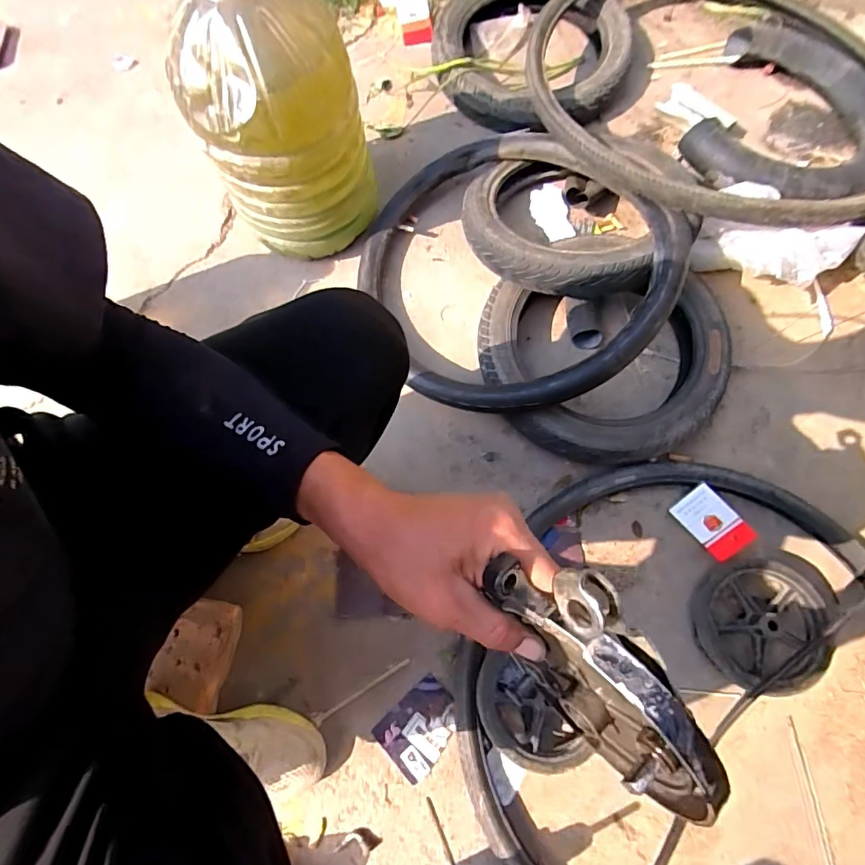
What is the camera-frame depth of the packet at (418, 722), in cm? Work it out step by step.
Edges: (452, 696), (390, 759)
Real span across the line of sight ≈ 11.1 cm
Apparent span = √((452 - 390)² + (759 - 696)²) = 88 px
Focal length ≈ 490 px
Depth = focal length × real span / apparent span = 490 × 11.1 / 88 = 61.8 cm
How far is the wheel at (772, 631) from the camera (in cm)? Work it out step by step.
Edges: (688, 611), (838, 611)
Real span across the line of sight ≈ 18.8 cm
Apparent span = 838 - 688 = 150 px
Depth = focal length × real span / apparent span = 490 × 18.8 / 150 = 61.4 cm
